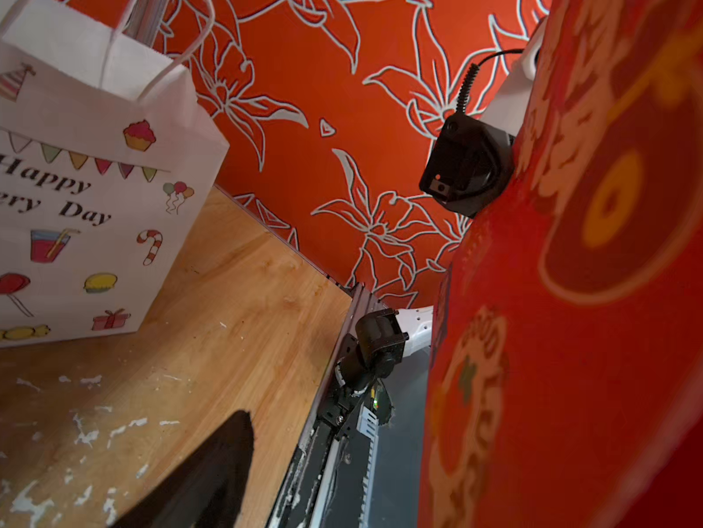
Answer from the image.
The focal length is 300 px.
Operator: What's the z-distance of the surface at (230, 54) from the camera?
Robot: 69.0 cm
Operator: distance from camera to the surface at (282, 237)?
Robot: 83.6 cm
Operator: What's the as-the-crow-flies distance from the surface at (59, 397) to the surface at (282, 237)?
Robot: 56.7 cm
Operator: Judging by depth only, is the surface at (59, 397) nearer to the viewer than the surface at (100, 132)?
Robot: nope
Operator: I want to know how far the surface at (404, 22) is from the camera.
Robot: 58.3 cm
